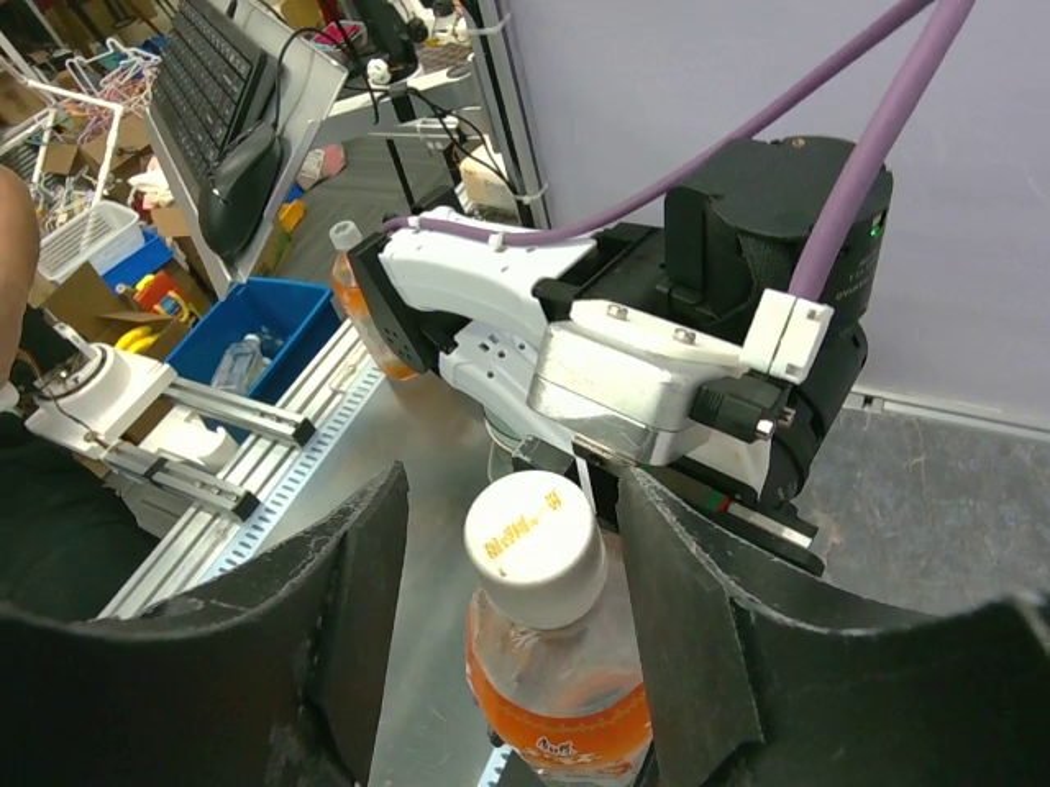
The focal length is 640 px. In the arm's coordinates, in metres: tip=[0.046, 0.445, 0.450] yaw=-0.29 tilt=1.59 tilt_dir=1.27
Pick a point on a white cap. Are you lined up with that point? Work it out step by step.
White cap: at (529, 541)
Where the gripper would land if lowered straight down: (514, 484)
Offset right in the picture ≈ 0.003 m
Offset up in the picture ≈ -0.017 m
Picture right, in the arm's axes = (cos(yaw), sin(yaw)) = (cos(-0.29), sin(-0.29)) = (0.958, -0.286)
Picture up, in the arm's axes = (-sin(yaw), cos(yaw)) = (0.286, 0.958)
Move = offset right * picture right + offset up * picture up = 0.003 * (0.958, -0.286) + (-0.017) * (0.286, 0.958) = (-0.002, -0.017) m
New position = tip + move = (0.046, 0.445) + (-0.002, -0.017) = (0.044, 0.428) m
Distance to move = sqrt((-0.002)^2 + (-0.017)^2) = 0.017 m
Lined up (within 0.02 m)? 0.017 < 0.02, so yes
